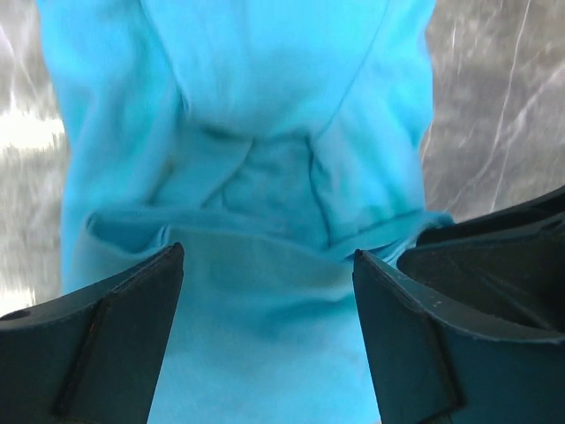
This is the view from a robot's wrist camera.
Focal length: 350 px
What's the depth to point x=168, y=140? 152 mm
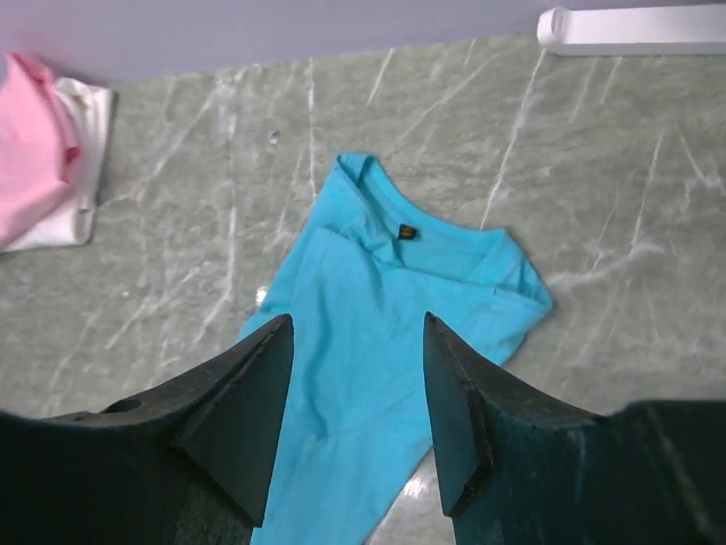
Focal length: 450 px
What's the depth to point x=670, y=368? 328 mm
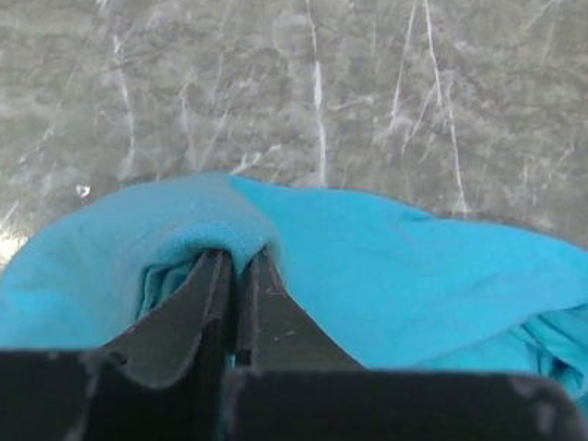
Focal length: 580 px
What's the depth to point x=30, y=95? 305 mm
